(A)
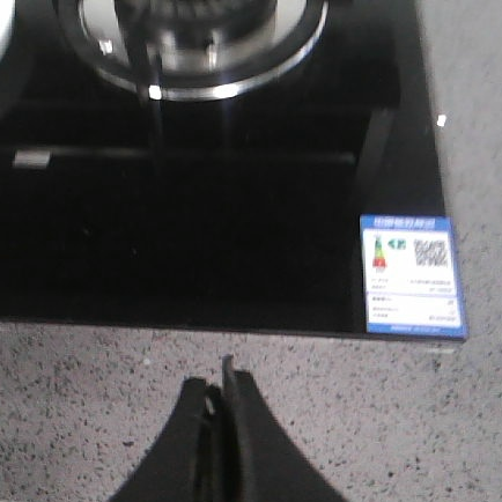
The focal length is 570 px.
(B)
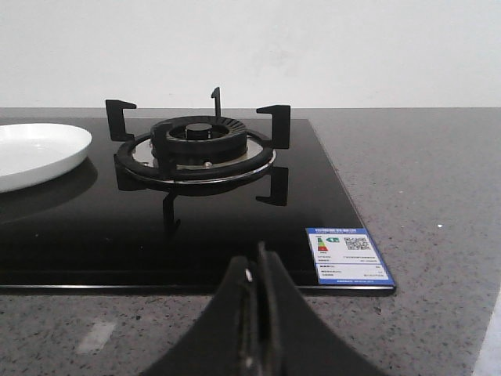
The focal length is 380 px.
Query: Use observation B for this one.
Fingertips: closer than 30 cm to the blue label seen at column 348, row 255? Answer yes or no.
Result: Yes
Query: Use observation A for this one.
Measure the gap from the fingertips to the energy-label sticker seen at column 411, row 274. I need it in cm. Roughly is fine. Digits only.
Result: 20
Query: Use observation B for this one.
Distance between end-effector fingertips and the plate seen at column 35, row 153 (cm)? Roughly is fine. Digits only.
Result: 42
